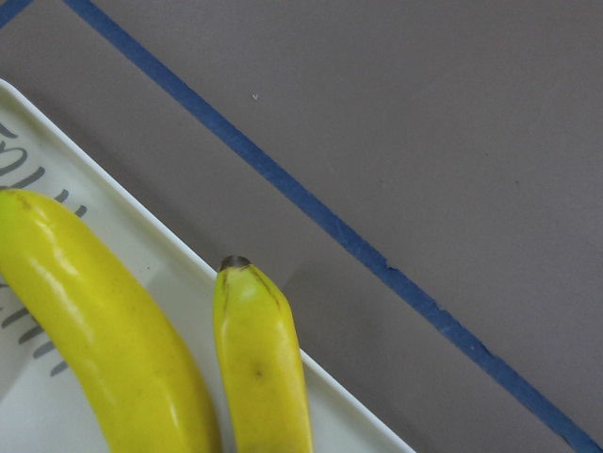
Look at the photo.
Which is closer to where the photo was taken from, pixel <74, 400> or pixel <169, 40>?

Pixel <74, 400>.

Pixel <357, 115> is further than pixel <75, 428> by how much? (Unit: centimeters) Say it as you would aloud.

Three centimetres.

Could you estimate how far pixel <333, 79> is from the camera? (Unit: centimeters) Say it as you would aloud.

Twenty-three centimetres.

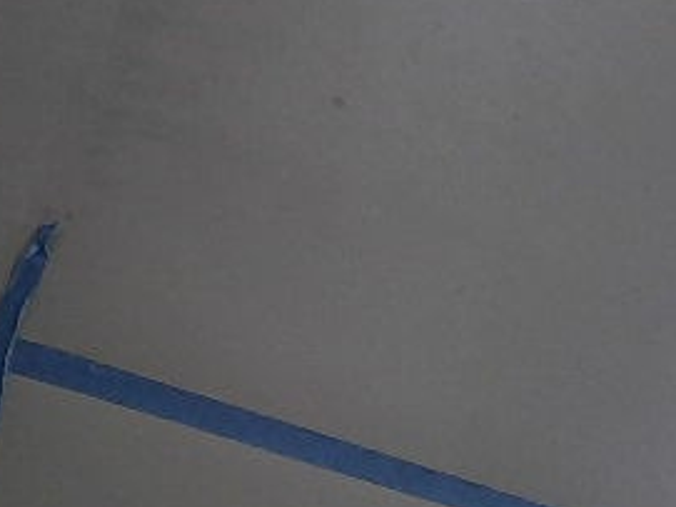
Which is closer to where the photo was taken from, pixel <175, 151> or pixel <649, 280>?

Pixel <175, 151>.

Could you estimate how far pixel <245, 213> is from the camera? (Unit: centimeters) Say it as you would aloud.

Thirty-five centimetres.

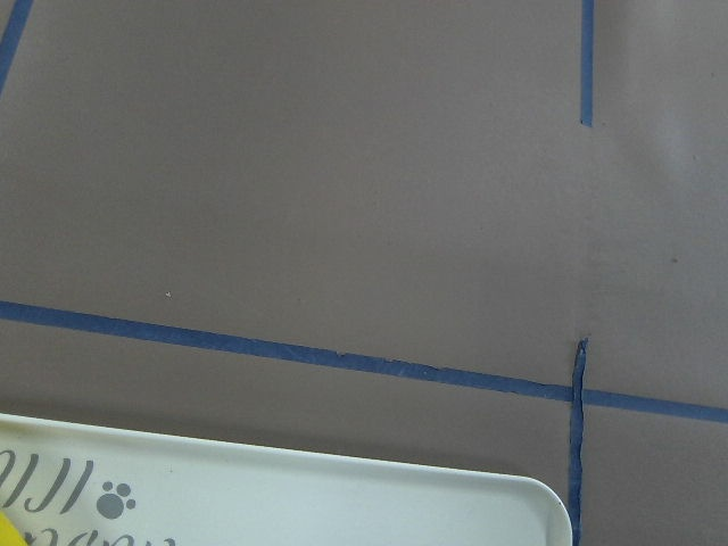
Which is closer to where the photo was taken from, pixel <133, 486> or pixel <468, 196>?

Pixel <133, 486>.

Could you estimate how far pixel <115, 478> is from the camera? (Unit: centimeters) Say it as you would aloud.

Twenty-nine centimetres.

